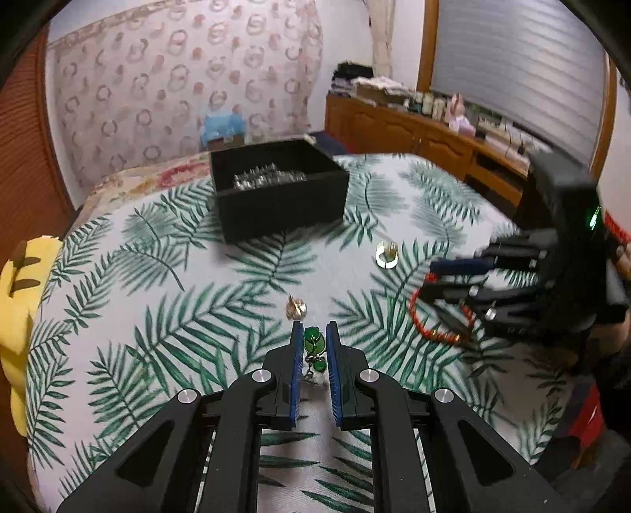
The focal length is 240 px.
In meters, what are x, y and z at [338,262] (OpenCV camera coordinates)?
(0.021, -0.006, 0.214)

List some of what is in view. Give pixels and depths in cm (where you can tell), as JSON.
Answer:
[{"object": "green leaf-shaped glass earring", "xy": [314, 342]}, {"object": "small gold-toned earring", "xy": [296, 308], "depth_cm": 17.6}, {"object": "black square cardboard box", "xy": [276, 197], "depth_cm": 20.6}, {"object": "yellow plush cushion", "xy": [20, 296]}, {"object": "palm-leaf tablecloth", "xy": [158, 276], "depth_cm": 18.9}]

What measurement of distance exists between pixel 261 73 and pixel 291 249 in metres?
2.064

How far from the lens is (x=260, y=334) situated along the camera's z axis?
0.530ft

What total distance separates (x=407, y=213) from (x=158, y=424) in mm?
304

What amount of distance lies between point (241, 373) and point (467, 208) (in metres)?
0.367

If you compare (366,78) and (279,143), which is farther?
(366,78)

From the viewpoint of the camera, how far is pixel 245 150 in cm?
27.2

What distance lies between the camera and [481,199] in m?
0.343

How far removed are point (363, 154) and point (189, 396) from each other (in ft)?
6.551

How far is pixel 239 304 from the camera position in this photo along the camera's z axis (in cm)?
17.7

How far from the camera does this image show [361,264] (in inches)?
8.43

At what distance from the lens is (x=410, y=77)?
142.6cm

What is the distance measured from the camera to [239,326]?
164mm

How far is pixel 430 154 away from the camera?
123.4 centimetres

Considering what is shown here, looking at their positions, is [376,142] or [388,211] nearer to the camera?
[388,211]

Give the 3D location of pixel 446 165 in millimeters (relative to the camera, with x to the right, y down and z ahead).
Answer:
(758, -595, 1161)

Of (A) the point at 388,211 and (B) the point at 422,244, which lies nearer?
(B) the point at 422,244
